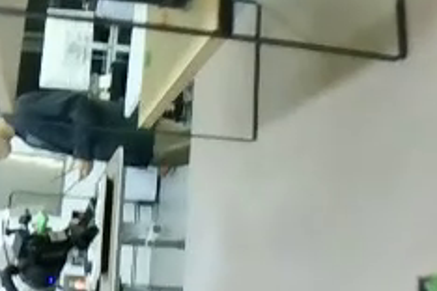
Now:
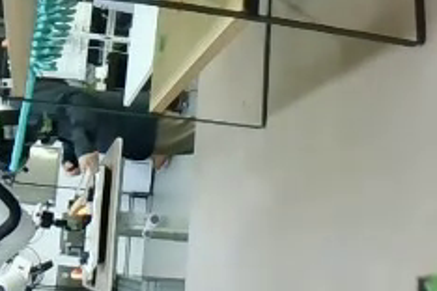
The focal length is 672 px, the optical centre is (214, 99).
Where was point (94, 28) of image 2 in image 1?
[97, 38]
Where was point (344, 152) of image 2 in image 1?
[330, 167]
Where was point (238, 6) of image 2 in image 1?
[212, 24]
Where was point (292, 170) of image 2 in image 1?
[281, 184]
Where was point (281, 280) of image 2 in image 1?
out of view
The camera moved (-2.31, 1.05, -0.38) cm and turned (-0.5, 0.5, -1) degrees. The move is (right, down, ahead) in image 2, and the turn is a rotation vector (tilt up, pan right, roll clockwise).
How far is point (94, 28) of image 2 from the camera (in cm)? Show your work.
In image 1: (97, 38)
Lens distortion: small
Corrected for the turn = (97, 38) rotated by (0.5, -0.5, 1) degrees = (92, 30)
Shift in x = 92 - 94 = -2 px, too small to triangulate
Depth by eye: about 529.9 cm
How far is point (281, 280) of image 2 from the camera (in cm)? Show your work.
In image 1: out of view, so can't triangulate
Depth by eye: about 78.4 cm
